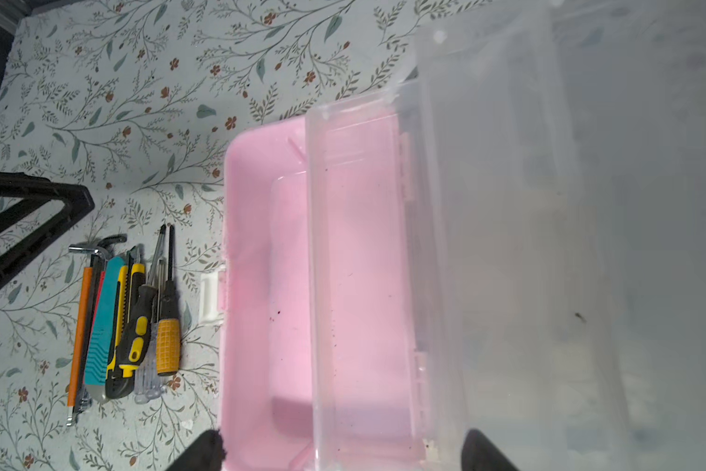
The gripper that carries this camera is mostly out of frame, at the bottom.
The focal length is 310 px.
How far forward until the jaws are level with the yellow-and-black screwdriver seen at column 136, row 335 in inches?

8.0

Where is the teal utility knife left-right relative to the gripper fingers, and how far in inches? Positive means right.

-10.9

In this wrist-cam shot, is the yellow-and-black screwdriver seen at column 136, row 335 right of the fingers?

no

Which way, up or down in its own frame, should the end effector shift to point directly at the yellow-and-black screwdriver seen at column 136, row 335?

down

